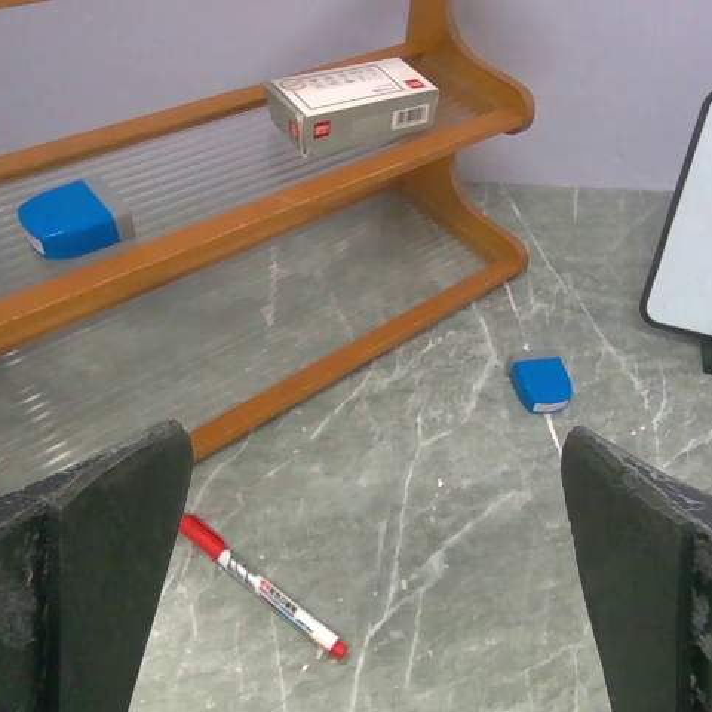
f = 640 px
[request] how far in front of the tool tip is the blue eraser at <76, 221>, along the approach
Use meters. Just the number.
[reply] 0.202
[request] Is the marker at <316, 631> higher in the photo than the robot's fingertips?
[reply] No.
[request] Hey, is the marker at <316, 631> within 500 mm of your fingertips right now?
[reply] Yes.
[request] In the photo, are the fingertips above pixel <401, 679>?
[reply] Yes.
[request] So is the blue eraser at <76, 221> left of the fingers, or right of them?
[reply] left
